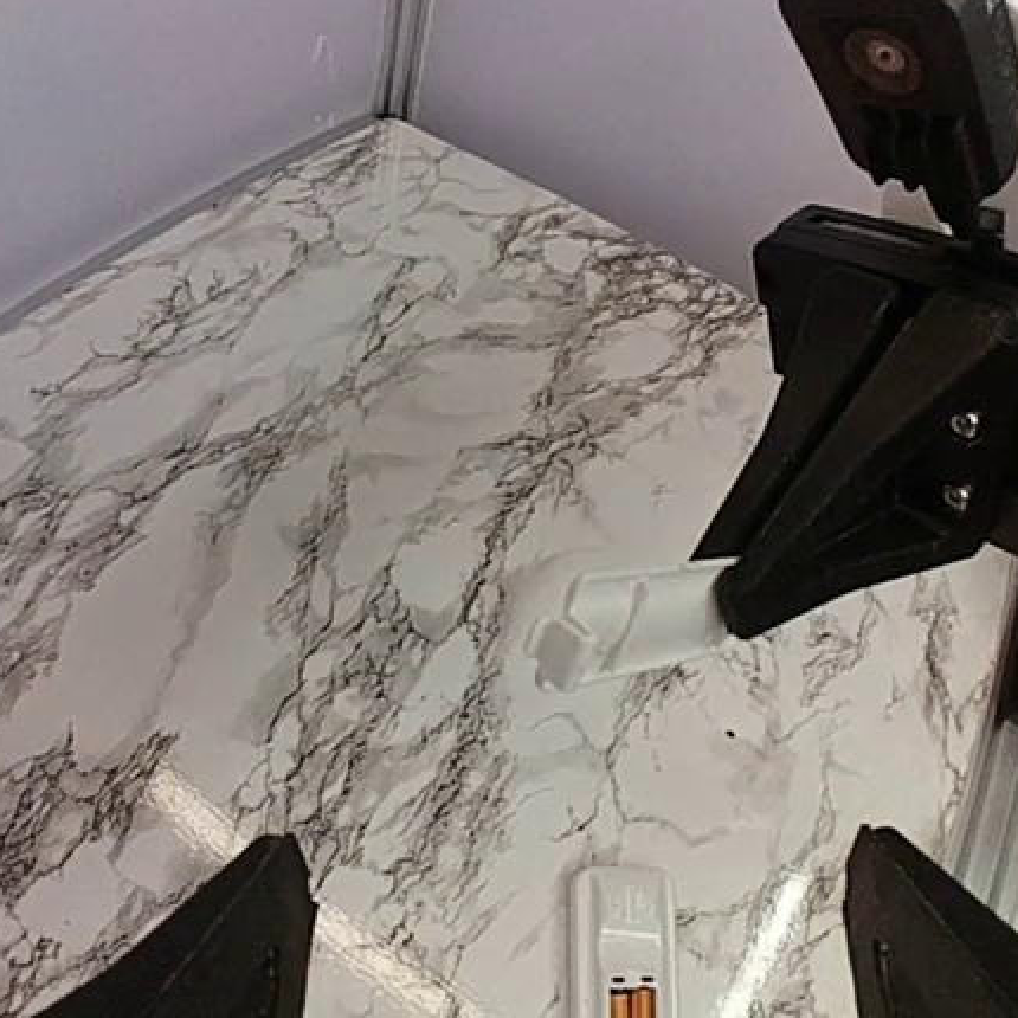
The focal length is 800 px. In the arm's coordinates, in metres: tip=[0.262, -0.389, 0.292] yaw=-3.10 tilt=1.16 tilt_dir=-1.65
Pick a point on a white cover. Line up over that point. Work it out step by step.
White cover: pixel (626, 616)
Going straight down, the gripper lands at: (428, 997)
Gap right in the picture ≈ 0.010 m
Gap up in the picture ≈ 0.045 m
Picture right, in the arm's axes = (cos(yaw), sin(yaw)) = (cos(-3.10), sin(-3.10)) = (-0.999, -0.042)
Picture up, in the arm's axes = (-sin(yaw), cos(yaw)) = (0.042, -0.999)
Move = gap right · picture right + gap up · picture up = 0.010 · (-0.999, -0.042) + 0.045 · (0.042, -0.999) = (-0.008, -0.045) m
Target = tip + move = (0.262, -0.389) + (-0.008, -0.045) = (0.254, -0.434) m
Length of the move = √((-0.008)² + (-0.045)²) = 0.046 m
Lined up before moving (within 0.02 m)? 0.046 ≥ 0.02, so no
